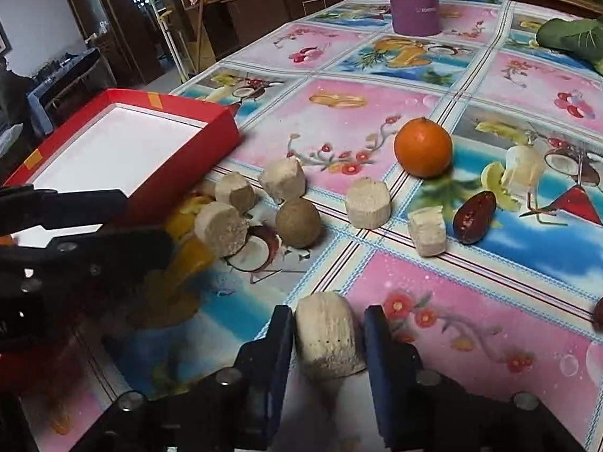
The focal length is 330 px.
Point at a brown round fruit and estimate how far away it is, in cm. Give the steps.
Pixel: (298, 225)
Edge pixels: (291, 199), (305, 247)
Span in the image = sqrt((305 - 291)**2 + (247 - 199)**2) = 50 px
Real span ~ 2.4 cm
Distance from the camera = focal length * real span / span in the image = 330 * 2.4 / 50 = 15.8 cm
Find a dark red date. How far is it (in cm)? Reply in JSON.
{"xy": [472, 218], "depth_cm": 13.8}
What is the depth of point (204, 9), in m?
1.52
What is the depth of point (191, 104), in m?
0.24
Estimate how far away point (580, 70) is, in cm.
24.9
